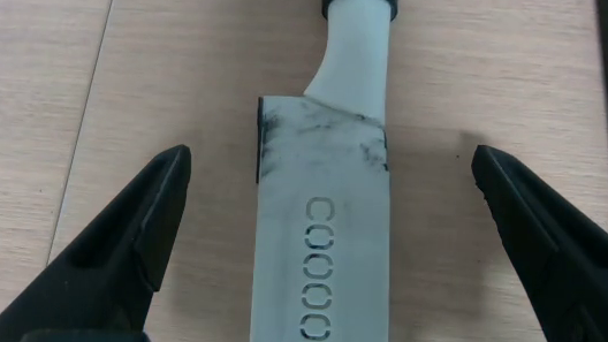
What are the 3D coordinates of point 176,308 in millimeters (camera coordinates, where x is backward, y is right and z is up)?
(-131, -44, -47)

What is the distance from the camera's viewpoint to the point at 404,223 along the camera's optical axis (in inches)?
5.35

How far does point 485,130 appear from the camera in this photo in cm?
14.5

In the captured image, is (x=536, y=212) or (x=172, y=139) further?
(x=172, y=139)

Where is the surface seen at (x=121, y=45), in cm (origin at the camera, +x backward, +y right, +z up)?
(-16.1, -7.8, 5.4)

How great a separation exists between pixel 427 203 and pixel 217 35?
11.1cm

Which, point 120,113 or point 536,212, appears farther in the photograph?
point 120,113

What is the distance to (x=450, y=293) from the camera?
12.9cm

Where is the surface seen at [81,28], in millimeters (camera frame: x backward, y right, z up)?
(-164, -98, 63)

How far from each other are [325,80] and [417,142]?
4.5 cm

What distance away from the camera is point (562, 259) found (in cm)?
8.3

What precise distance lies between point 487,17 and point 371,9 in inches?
2.38

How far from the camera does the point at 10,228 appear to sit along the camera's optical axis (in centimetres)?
13.9

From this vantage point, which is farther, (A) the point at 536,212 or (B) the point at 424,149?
(B) the point at 424,149

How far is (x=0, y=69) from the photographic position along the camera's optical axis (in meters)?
0.158

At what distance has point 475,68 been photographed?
15.2 cm

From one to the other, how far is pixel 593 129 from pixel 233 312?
150 millimetres

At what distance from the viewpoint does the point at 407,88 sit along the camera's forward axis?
15.1 centimetres

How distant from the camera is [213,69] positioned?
0.157m

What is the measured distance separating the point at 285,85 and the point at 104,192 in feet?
0.264
